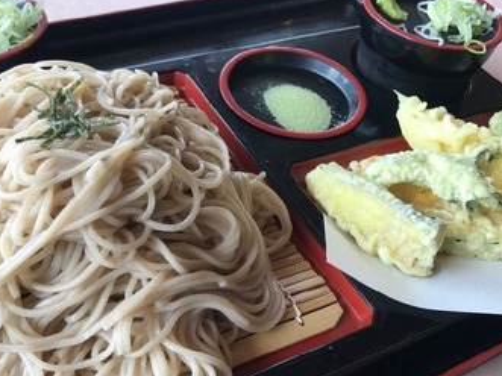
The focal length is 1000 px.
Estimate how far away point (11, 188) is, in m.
0.444
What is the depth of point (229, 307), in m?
0.465
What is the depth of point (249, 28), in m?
0.654
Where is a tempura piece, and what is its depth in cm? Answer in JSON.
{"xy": [478, 226], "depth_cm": 51.6}
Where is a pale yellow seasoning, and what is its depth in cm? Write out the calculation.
Location: (298, 108)
Opposite edges: (263, 94), (329, 122)
Apparent size = sqrt((329 - 263)**2 + (122 - 94)**2) = 72 px
Physical size ~ 4.3 cm
Depth = focal length * physical size / apparent size = 1000 * 4.3 / 72 = 59.7 cm
